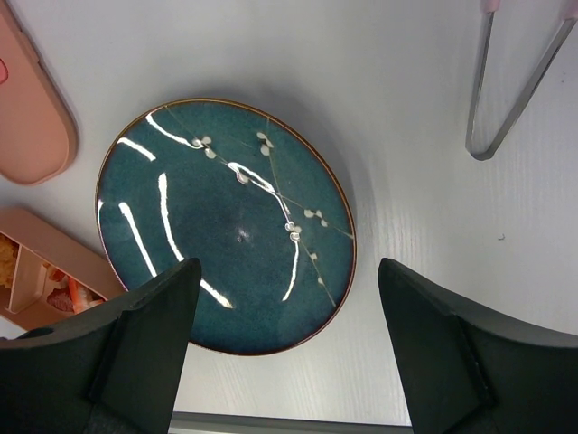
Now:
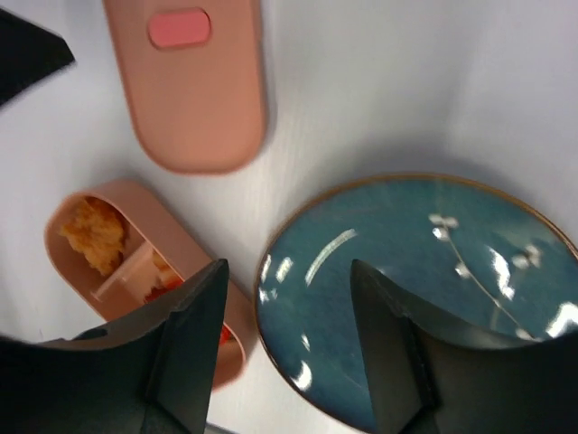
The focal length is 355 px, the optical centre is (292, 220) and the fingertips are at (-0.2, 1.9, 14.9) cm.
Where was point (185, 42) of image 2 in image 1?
out of view
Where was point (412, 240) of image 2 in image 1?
[195, 167]
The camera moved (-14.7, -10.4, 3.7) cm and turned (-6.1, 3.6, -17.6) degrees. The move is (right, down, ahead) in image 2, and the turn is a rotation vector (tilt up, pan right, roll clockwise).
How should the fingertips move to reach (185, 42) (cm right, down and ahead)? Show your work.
In image 1: out of view, so can't triangulate
Depth ≈ 22.2 cm
Right of the camera ≈ -6.8 cm
Down from the camera ≈ -11.3 cm
Offset = (right, down, depth) − fingertips = (-6.8, -11.3, 22.2) − (-0.2, 1.9, 14.9) = (-6.6, -13.2, 7.3) cm
Between the fingers? no
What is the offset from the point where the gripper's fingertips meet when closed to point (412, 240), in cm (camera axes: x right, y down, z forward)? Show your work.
In image 1: (195, 167)
Lens distortion: small
Without the rotation = (195, 167) rotated by (6.1, -3.6, 17.6) degrees = (196, 95)
Parallax in x = 196 − 412 = -216 px
Pixels from centre = 196 − 292 = -96 px
Depth = (focal length × move right − pixels from centre × move ahead) / parallax = (355 × (-14.7) − (-96) × 3.7) / (-216) = (-5218.5 − (-355.2)) / (-216) = -4863.3 / (-216) = 22.5 cm
Right of the camera = (x − centre x) × depth / focal length = (412 − 292) × 22.5 / 355 = 7.6 cm
Down from the camera = (y − centre y) × depth / focal length = (240 − 220) × 22.5 / 355 = 1.3 cm
Offset = (right, down, depth) − fingertips = (7.6, 1.3, 22.5) − (-0.2, 1.9, 14.9) = (7.8, -0.6, 7.6) cm
Between the fingers? no
